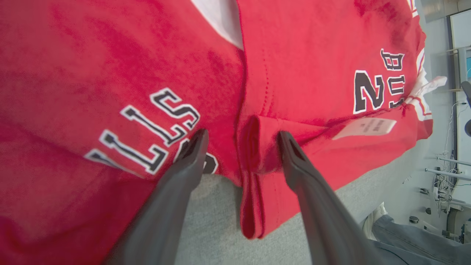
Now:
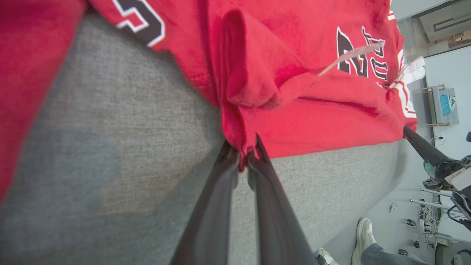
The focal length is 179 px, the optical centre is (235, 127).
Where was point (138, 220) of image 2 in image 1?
out of view
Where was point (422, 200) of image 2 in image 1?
[438, 169]
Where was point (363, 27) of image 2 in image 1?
[381, 49]
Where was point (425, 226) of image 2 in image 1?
[439, 193]
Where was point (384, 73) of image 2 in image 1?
[401, 87]
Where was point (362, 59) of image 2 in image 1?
[378, 86]
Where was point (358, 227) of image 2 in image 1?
hidden
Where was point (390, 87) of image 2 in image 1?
[407, 102]
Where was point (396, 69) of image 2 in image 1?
[414, 76]
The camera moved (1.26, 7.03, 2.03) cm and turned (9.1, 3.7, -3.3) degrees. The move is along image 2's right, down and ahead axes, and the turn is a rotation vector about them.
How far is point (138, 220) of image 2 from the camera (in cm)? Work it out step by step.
In image 1: out of view, so can't triangulate
Estimated depth ≈ 7.3 cm
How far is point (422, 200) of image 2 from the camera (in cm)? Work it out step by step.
In image 1: (438, 169)
Lens distortion: too large to triangulate
Estimated depth ≈ 192.6 cm
